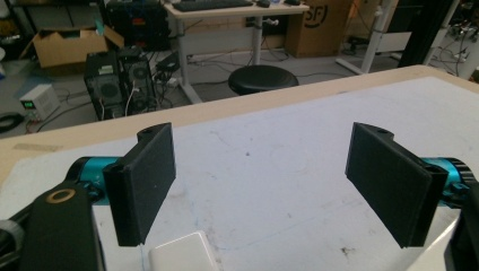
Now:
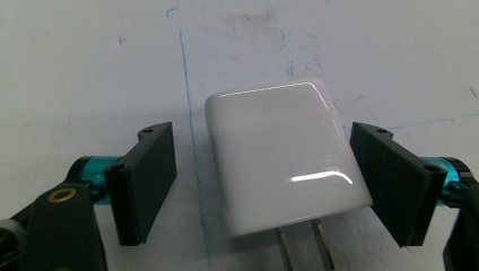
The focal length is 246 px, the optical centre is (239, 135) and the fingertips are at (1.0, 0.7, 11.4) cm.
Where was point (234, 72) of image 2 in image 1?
[166, 231]
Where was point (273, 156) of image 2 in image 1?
out of view
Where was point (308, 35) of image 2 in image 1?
[206, 200]
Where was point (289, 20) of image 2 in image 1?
[196, 193]
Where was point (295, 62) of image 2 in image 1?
[199, 217]
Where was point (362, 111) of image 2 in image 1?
[234, 238]
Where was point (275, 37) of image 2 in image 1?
[188, 205]
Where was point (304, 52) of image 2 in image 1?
[204, 210]
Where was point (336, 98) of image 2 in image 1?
[220, 234]
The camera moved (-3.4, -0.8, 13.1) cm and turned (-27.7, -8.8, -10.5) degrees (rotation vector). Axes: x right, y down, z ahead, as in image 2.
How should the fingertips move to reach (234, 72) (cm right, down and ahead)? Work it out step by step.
In image 1: (166, 231)
Lens distortion: small
Corrected for the turn = (166, 231) rotated by (27.7, 8.8, 10.5) degrees = (204, 97)
Parallax in x = 204 - 234 = -30 px
Pixels from centre = 204 - 239 = -35 px
Depth = (focal length × move right - pixels from centre × move ahead) / parallax = (246 × (-3.4) - (-35) × 13.1) / (-30) = (-836.4 - (-458.5)) / (-30) = -377.9 / (-30) = 12.6 cm
Right of the camera = (x - centre x) × depth / focal length = (234 - 239) × 12.6 / 246 = -0.3 cm
Down from the camera = (y - centre y) × depth / focal length = (72 - 135) × 12.6 / 246 = -3.2 cm
From the fingertips = (right, down, depth) - fingertips = (-0.3, -3.2, 12.6) - (1.0, 0.7, 11.4) = (-1.3, -3.9, 1.2) cm
If I closed now, would that point be between the fingertips? no
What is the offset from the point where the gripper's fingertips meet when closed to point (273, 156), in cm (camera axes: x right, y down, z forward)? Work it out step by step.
In image 1: out of view, so can't triangulate
Depth by eye ≈ 7.9 cm
Right of the camera = (x - centre x) × depth / focal length = (273 - 239) × 7.9 / 246 = 1.1 cm
Down from the camera = (y - centre y) × depth / focal length = (156 - 135) × 7.9 / 246 = 0.7 cm
From the fingertips = (right, down, depth) - fingertips = (1.1, 0.7, 7.9) - (1.0, 0.7, 11.4) = (0.1, 0.0, -3.5) cm
If I closed now, would that point be between the fingertips? maybe
